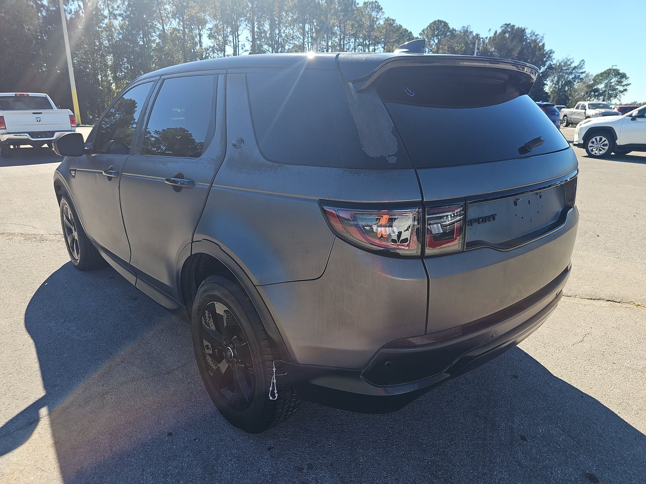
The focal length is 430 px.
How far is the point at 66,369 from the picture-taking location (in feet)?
9.35

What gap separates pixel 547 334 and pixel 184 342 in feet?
8.94

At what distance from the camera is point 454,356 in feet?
5.74

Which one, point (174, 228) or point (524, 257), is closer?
point (524, 257)

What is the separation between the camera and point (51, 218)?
6629mm

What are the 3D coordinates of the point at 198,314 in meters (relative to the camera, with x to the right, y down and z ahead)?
(-0.68, 0.40, 2.37)

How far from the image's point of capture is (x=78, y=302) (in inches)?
151

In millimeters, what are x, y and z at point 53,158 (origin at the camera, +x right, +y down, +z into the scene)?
(-8974, -2764, 14372)

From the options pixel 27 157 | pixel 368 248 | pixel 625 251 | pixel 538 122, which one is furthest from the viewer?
pixel 27 157

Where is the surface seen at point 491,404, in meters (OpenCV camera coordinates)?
(0.97, 0.94, 2.50)

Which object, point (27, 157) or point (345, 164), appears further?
point (27, 157)

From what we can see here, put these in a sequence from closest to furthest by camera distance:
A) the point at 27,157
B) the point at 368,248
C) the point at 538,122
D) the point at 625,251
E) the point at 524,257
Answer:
1. the point at 368,248
2. the point at 524,257
3. the point at 538,122
4. the point at 625,251
5. the point at 27,157

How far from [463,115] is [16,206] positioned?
316 inches

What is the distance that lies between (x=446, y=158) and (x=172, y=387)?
82.8 inches

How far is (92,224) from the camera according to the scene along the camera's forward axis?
3813 millimetres

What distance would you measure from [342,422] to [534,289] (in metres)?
1.23

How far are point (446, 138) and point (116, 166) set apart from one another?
2.41 m

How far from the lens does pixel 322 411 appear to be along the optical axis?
2482 mm

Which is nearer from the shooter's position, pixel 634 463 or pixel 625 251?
pixel 634 463

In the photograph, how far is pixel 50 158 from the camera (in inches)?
566

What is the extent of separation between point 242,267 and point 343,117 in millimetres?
793

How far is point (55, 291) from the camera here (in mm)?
4056

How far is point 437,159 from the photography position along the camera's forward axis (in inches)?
66.9
